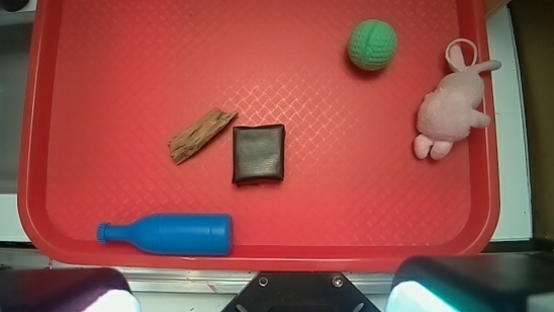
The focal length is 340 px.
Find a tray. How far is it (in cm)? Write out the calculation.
Location: (126, 42)
Endpoints: (26, 102), (492, 102)
Span in pixels = 492 − 26 = 466 px
Real span ≈ 41.3 cm
Depth = focal length × real span / span in pixels = 340 × 41.3 / 466 = 30.1 cm
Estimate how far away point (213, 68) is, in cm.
30.5
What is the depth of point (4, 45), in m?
0.32
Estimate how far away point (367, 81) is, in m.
0.30
